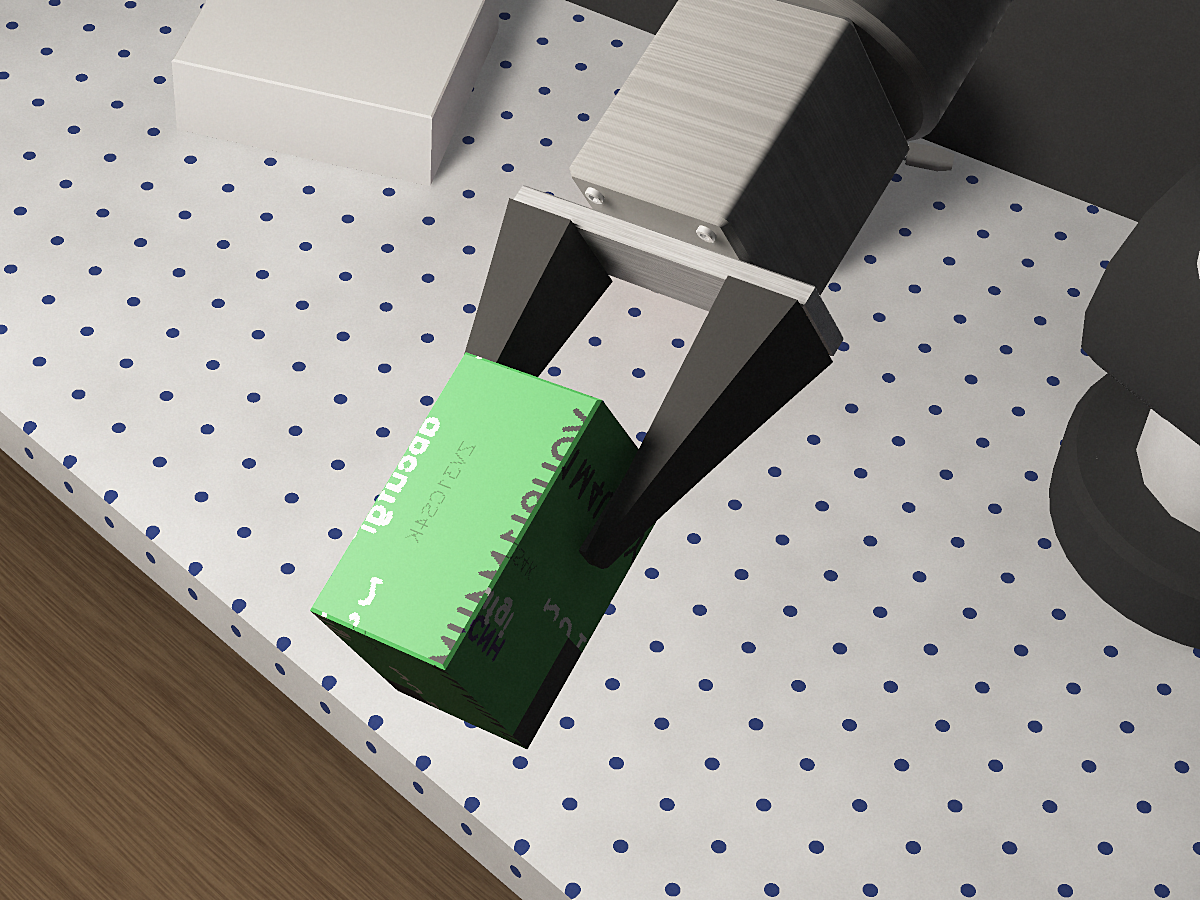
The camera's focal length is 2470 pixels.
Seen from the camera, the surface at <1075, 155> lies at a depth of 106.0 centimetres.
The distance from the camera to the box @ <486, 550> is 55.8 centimetres.
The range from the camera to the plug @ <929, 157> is 107.8 centimetres.
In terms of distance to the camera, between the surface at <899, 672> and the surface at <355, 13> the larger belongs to the surface at <355, 13>.
